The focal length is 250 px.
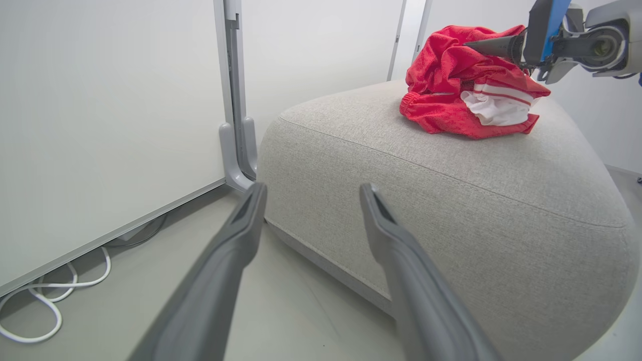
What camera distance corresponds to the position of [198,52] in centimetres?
52.9

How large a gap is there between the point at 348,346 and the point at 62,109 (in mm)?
631

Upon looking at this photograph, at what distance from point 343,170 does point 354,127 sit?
73 mm

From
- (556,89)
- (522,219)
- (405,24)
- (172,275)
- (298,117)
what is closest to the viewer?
(522,219)

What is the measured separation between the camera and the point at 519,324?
0.889ft

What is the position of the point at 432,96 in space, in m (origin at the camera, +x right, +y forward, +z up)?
(0.158, 0.341, 0.119)

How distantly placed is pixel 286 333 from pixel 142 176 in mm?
443

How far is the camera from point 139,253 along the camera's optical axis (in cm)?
56.6

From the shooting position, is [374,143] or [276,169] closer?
[374,143]

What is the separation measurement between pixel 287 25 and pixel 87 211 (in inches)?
26.59

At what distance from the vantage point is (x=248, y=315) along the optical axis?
46.8 cm

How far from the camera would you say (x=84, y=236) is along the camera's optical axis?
472 millimetres

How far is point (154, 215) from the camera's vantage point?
22.99 inches

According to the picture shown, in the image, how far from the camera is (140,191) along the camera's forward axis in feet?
1.752

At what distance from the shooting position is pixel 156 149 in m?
0.533

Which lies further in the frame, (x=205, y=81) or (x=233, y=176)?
(x=233, y=176)

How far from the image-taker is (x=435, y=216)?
295 millimetres

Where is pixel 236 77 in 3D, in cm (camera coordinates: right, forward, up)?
(-22.2, 63.5, 27.4)

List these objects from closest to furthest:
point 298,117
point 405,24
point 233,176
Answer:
point 298,117
point 233,176
point 405,24

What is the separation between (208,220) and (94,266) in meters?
0.257

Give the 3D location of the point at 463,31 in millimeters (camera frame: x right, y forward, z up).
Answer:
(210, 344, 219)

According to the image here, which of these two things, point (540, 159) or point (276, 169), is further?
point (276, 169)

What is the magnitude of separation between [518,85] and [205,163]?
0.667 m
